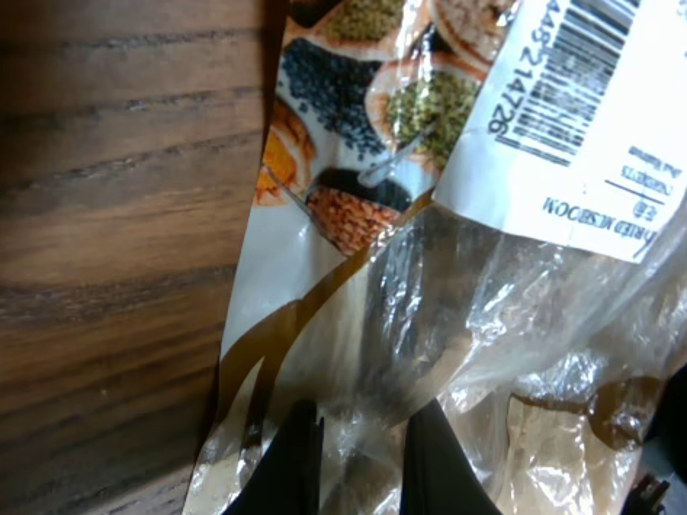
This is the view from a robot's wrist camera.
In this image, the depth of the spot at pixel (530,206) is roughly 84 mm.
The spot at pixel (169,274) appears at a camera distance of 69 mm.
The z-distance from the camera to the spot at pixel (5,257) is 54 mm.
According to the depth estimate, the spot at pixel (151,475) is 80 mm from the camera.
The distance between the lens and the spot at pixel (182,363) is 76 mm.
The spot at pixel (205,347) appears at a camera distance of 78 mm.
